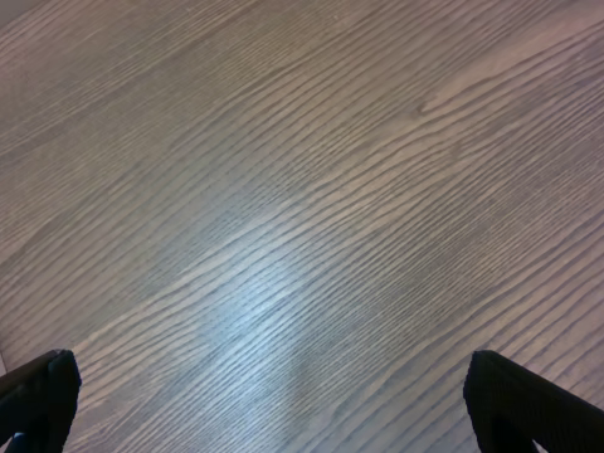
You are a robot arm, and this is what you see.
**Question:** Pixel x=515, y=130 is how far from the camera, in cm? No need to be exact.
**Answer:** 39 cm

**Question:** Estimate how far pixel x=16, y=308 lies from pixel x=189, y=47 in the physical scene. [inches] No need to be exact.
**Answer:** 12 in

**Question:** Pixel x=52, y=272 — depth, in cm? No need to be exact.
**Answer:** 36 cm

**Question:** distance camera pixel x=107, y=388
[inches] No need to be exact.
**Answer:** 13 in

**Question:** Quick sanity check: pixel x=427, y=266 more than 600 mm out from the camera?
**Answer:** nope

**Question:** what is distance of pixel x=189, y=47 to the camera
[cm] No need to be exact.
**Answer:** 42 cm

